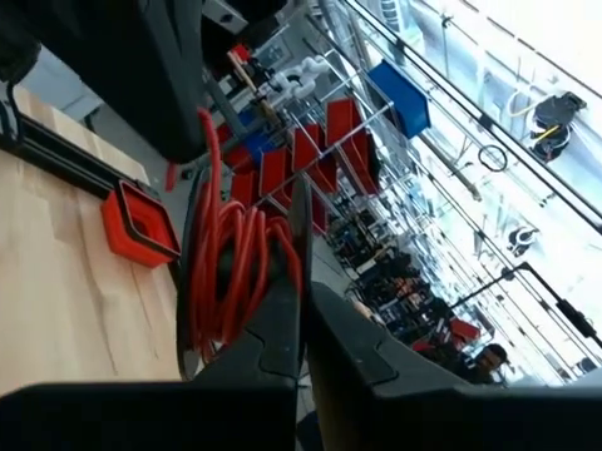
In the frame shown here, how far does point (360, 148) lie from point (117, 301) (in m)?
3.046

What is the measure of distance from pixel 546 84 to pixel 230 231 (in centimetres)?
467.5

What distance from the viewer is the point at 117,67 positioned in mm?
100

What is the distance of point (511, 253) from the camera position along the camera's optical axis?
15.410 feet

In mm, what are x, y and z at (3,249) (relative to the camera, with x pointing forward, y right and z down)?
(382, -302, 25)

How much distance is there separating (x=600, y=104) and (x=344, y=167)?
7.304 feet

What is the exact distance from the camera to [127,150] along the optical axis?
282.4 cm

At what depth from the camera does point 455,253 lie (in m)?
4.871

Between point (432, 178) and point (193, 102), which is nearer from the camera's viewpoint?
point (193, 102)

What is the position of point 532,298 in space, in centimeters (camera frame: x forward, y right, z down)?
(457.6, 247.2, 79.0)

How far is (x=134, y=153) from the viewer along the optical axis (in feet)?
9.629

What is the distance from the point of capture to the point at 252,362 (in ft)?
0.203

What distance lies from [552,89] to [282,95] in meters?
2.510

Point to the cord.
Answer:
(261, 269)

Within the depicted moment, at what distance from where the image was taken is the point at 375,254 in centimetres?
507.0

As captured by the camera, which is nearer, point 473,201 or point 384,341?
point 384,341

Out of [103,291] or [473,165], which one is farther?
[473,165]

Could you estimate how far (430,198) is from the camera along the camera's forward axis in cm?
499.4
